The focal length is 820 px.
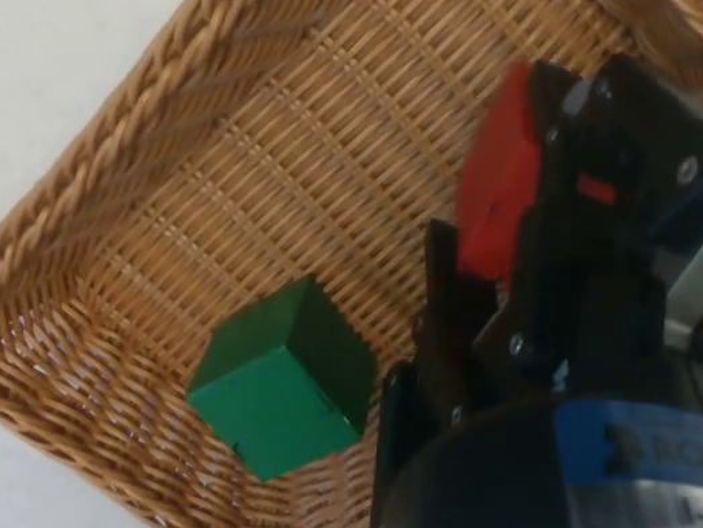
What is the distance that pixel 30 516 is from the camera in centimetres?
46.5

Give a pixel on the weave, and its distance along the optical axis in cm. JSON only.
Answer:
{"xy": [120, 122], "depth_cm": 26.6}

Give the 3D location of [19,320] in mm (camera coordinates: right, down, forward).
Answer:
(-135, 23, 341)

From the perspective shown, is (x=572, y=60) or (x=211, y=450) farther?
(x=211, y=450)

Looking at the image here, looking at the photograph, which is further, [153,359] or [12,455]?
[12,455]

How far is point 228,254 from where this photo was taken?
340 millimetres

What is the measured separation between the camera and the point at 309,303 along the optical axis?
32.2 centimetres

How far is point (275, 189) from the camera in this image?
1.053 feet

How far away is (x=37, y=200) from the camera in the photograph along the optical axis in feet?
0.93

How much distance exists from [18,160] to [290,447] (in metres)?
0.16

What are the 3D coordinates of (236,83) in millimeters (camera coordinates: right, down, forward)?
(-40, -62, 288)

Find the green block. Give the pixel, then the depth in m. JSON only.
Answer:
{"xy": [282, 378], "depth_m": 0.299}

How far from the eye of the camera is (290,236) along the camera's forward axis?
33.1cm

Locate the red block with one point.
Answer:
(495, 185)

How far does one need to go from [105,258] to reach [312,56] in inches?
5.01

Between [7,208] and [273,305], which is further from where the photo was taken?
[7,208]

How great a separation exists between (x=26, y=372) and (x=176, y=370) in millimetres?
63

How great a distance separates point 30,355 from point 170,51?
0.520 ft

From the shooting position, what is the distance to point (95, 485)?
0.35 m

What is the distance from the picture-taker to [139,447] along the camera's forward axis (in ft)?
1.17
